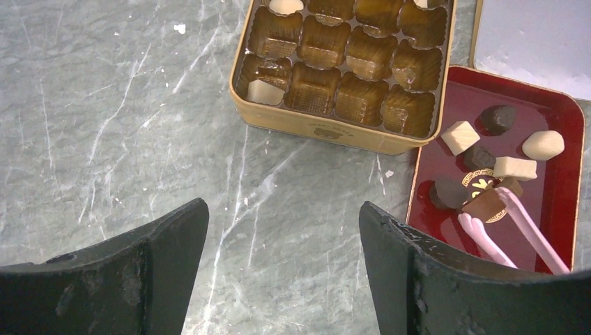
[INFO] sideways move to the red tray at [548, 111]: right 28.2 cm
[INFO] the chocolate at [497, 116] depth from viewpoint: 30.1 cm
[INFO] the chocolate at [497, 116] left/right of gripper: right
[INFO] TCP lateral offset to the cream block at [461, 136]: right 16.9 cm
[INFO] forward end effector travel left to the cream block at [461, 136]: 13.3 cm
